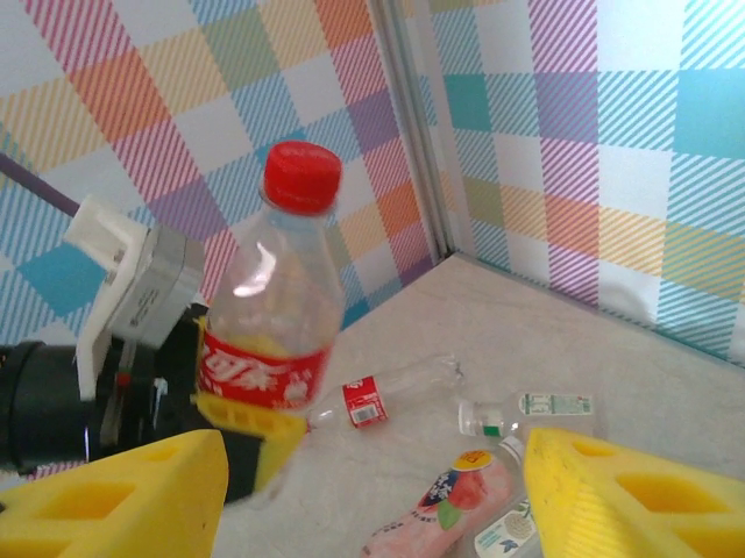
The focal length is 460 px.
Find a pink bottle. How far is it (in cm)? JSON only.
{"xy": [482, 481], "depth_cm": 46.4}
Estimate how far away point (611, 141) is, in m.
0.550
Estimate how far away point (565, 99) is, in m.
0.571
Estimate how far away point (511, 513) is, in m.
0.432
